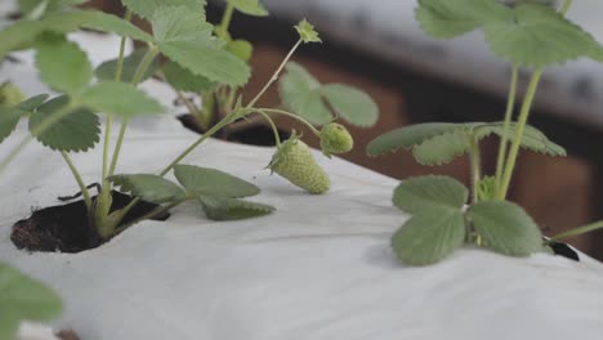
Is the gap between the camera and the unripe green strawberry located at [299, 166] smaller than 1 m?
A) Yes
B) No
A)
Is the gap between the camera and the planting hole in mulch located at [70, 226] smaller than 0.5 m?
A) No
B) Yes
A)
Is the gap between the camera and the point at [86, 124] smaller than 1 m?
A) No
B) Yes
B)
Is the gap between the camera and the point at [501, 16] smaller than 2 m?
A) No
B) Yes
B)
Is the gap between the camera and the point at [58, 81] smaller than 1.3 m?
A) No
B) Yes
B)
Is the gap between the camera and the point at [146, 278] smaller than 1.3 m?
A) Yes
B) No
A)
